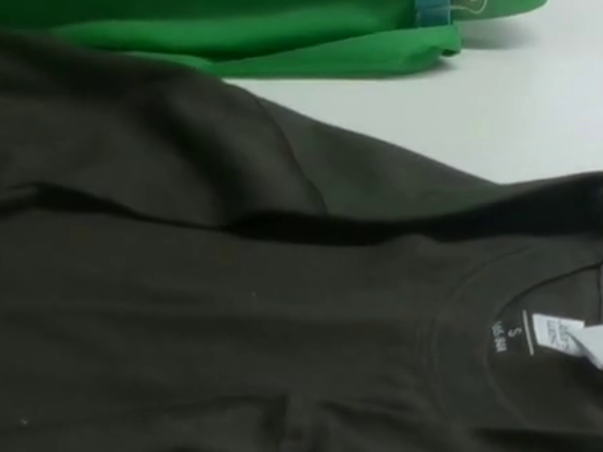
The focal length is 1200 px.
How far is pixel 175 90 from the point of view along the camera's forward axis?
0.599 m

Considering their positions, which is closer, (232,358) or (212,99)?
(232,358)

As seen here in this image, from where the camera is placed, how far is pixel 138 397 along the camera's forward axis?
41.1cm

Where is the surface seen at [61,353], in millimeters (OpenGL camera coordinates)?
(-86, -46, -432)

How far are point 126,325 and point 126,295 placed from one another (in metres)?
0.022

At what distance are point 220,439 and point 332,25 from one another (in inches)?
13.88

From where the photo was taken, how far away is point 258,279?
47.9cm

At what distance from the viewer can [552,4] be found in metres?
0.789

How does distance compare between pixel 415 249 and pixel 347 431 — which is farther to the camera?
pixel 415 249

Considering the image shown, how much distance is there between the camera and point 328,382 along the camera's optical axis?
41.6cm

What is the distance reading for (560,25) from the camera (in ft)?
2.473

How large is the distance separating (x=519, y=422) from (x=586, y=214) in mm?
139

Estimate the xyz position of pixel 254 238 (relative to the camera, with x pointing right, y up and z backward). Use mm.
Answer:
(-20, -5, -506)

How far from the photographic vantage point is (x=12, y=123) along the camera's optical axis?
1.935ft

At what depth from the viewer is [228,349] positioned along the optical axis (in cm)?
43.5

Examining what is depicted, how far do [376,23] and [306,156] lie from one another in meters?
0.167

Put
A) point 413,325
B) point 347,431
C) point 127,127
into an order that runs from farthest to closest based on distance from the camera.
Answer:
point 127,127
point 413,325
point 347,431

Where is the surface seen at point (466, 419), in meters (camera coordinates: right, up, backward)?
(0.055, -0.064, -0.394)

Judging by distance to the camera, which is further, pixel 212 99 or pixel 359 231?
pixel 212 99

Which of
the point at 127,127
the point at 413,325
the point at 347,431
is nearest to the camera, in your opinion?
the point at 347,431

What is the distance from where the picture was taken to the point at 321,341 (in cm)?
43.9

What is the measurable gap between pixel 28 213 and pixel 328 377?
0.564 ft

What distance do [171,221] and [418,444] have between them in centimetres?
18.1
